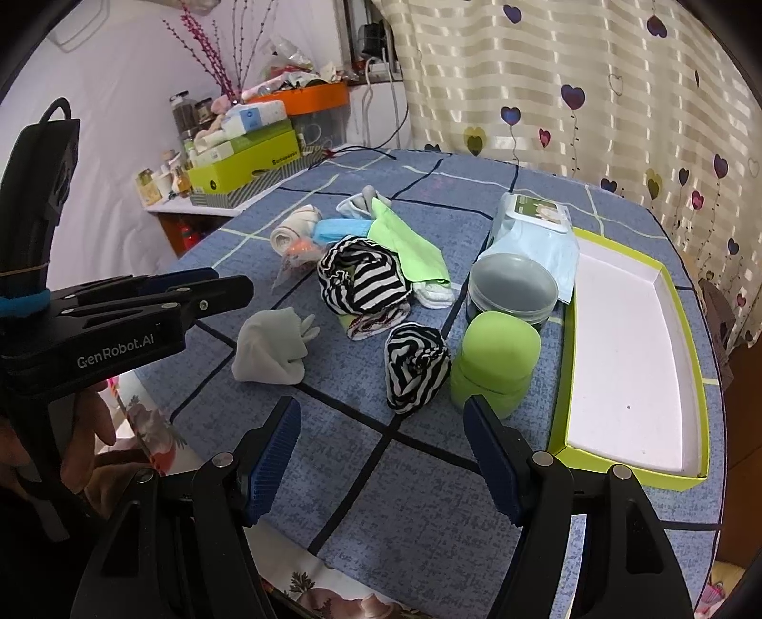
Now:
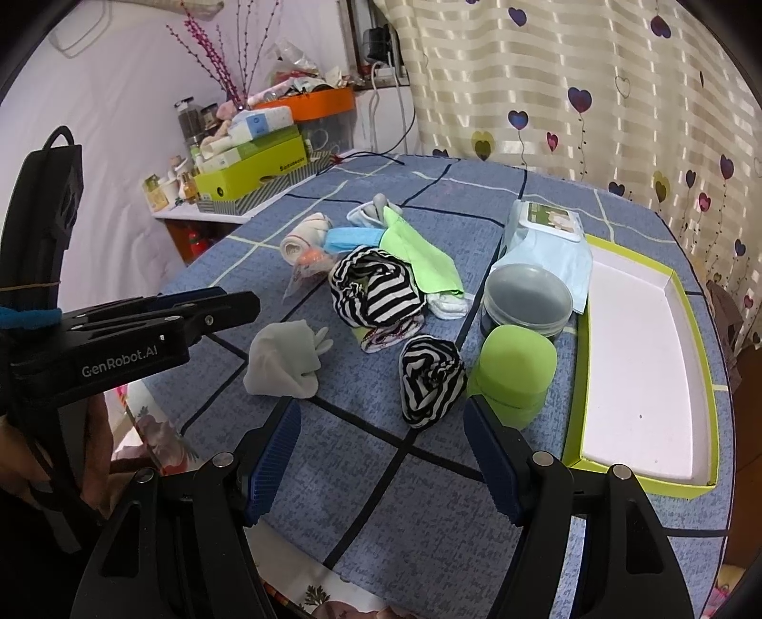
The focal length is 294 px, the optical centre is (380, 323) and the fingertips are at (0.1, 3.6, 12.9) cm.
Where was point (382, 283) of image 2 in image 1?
[368, 271]
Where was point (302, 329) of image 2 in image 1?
[289, 316]
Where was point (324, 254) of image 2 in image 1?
[312, 245]
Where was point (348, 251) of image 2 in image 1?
[336, 241]
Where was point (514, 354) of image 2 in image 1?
[498, 341]
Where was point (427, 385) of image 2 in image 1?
[411, 372]
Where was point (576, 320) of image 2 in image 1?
[563, 311]
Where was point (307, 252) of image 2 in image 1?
[296, 242]
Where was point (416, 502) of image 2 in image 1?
[399, 488]
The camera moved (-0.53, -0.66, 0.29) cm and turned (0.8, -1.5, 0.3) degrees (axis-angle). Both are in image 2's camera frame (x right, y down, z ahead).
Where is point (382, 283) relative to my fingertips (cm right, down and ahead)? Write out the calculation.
Same point in image 1: (368, 271)
Lens distortion: small
With the camera's turn undone = (368, 271) rotated by (-0.8, 1.5, -0.3) degrees = (375, 275)
Disparity in y = 275 - 283 = -8 px, too small to triangulate
Depth by eye ≈ 22.8 cm
Right of the camera = (x - centre x) * depth / focal length = (382 - 380) * 22.8 / 294 = 0.2 cm
Down from the camera = (y - centre y) * depth / focal length = (283 - 323) * 22.8 / 294 = -3.1 cm
Offset = (right, down, depth) - fingertips = (0.2, -3.1, 22.8) - (0.1, 3.6, 12.9) = (0.1, -6.7, 9.9) cm
Is that point where the fingertips would close? no
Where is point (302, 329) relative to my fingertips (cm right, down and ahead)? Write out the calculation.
Same point in image 1: (289, 316)
Lens distortion: small
With the camera's turn undone = (289, 316) rotated by (-0.8, 1.5, -0.3) degrees = (297, 321)
Disparity in y = 321 - 329 = -8 px, too small to triangulate
Depth by eye ≈ 21.6 cm
Right of the camera = (x - centre x) * depth / focal length = (302 - 380) * 21.6 / 294 = -5.7 cm
Down from the camera = (y - centre y) * depth / focal length = (329 - 323) * 21.6 / 294 = 0.4 cm
Offset = (right, down, depth) - fingertips = (-5.7, 0.4, 21.6) - (0.1, 3.6, 12.9) = (-5.8, -3.2, 8.7) cm
Is that point where the fingertips would close? no
